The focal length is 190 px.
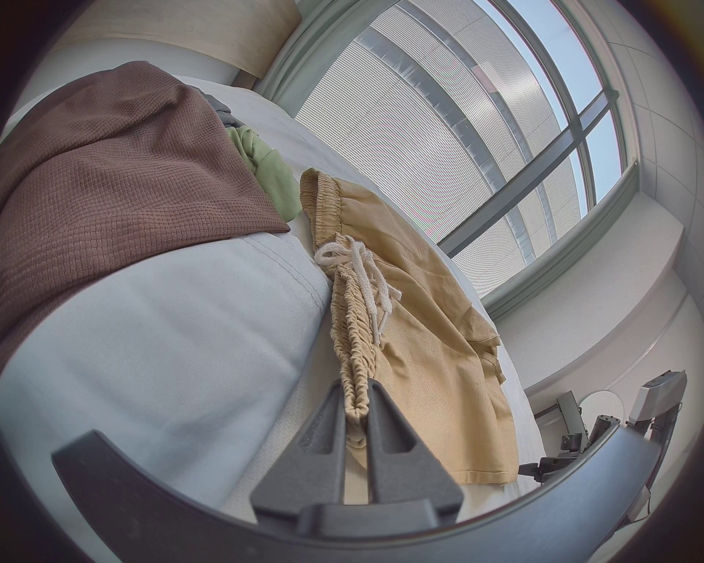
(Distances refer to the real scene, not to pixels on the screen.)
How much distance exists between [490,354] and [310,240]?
34.3cm

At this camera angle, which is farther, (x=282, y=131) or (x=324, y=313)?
(x=282, y=131)

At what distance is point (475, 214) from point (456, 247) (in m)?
0.29

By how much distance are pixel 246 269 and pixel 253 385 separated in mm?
56

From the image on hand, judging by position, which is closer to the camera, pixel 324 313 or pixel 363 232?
pixel 324 313

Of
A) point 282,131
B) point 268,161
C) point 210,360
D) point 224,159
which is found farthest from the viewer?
point 282,131

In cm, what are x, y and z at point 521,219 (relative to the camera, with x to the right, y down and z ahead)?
(128.4, -47.9, 110.3)

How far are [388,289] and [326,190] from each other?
139 mm

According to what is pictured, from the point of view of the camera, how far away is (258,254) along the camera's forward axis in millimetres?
102

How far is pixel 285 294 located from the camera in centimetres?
10.4

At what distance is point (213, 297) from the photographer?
0.07 meters

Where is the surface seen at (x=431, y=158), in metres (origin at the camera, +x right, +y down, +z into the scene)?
(0.482, -0.756, 0.978)

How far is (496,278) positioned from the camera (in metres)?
1.52

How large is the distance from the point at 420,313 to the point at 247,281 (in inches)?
7.28

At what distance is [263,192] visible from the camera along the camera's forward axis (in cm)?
13.3

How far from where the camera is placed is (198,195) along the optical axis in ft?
0.28

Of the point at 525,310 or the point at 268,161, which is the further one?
the point at 525,310

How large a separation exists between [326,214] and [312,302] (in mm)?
117

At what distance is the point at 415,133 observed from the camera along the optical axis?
88.3 centimetres

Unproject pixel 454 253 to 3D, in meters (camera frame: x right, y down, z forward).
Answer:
(0.768, -0.217, 1.313)

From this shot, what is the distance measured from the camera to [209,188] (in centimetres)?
9.3

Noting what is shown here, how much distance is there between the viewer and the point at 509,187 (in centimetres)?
103.2

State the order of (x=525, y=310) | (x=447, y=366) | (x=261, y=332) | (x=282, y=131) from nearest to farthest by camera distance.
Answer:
1. (x=261, y=332)
2. (x=447, y=366)
3. (x=282, y=131)
4. (x=525, y=310)
